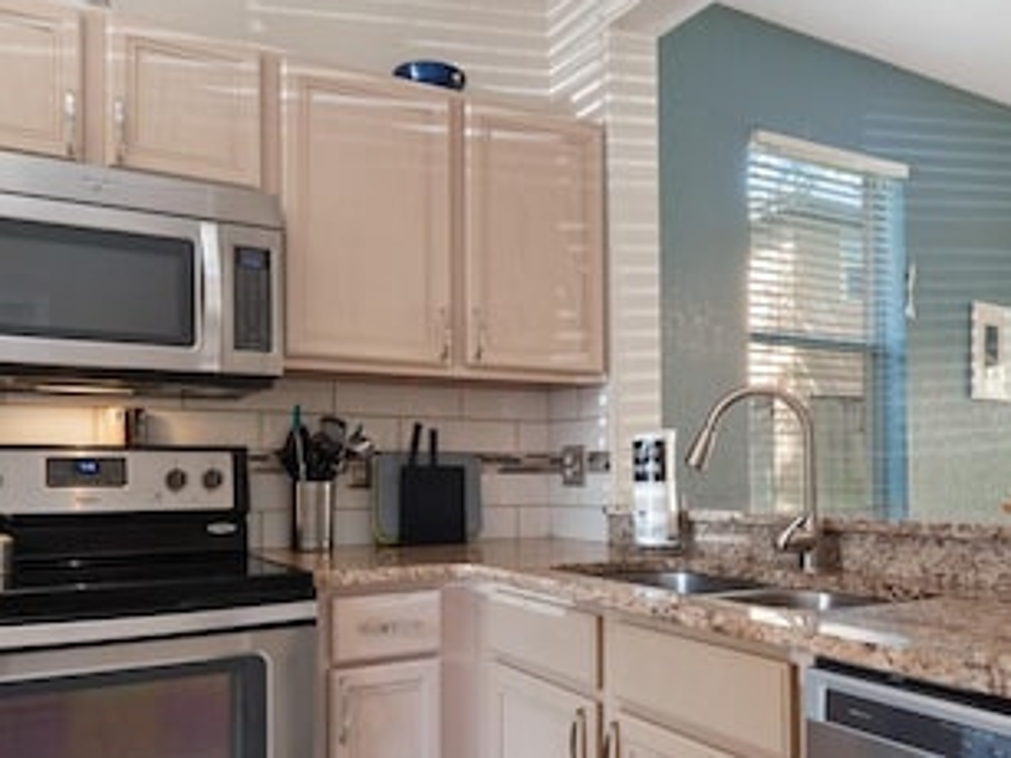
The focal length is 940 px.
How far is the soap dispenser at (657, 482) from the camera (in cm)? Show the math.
Edges: (654, 431), (657, 549)
Physical span ~ 28.1 cm
Span in pixels = sqrt((657 - 654)**2 + (549 - 431)**2) = 118 px
Distance from the camera = focal length * physical span / span in pixels = 940 * 28.1 / 118 = 223.8 cm
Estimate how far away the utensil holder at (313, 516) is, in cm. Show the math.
Edges: (314, 480), (312, 553)
Physical span ~ 18.8 cm
Span in pixels = sqrt((314 - 312)**2 + (553 - 480)**2) = 73 px
Distance from the camera = focal length * physical span / span in pixels = 940 * 18.8 / 73 = 242.1 cm
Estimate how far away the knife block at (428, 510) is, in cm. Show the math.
Edges: (433, 462), (432, 548)
Physical span ~ 23.5 cm
Span in pixels = sqrt((433 - 432)**2 + (548 - 462)**2) = 86 px
Distance from the camera = focal length * physical span / span in pixels = 940 * 23.5 / 86 = 256.9 cm
